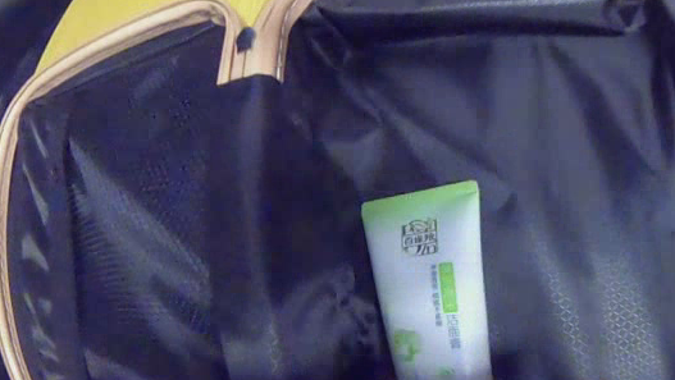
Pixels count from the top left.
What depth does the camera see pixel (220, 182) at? 15.7 centimetres from the camera.
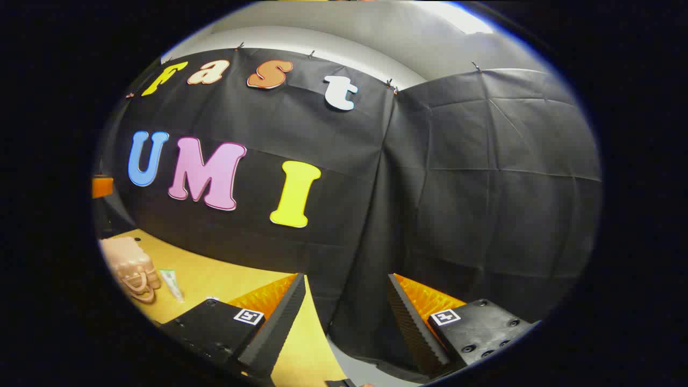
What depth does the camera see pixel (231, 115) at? 53.6 centimetres from the camera.
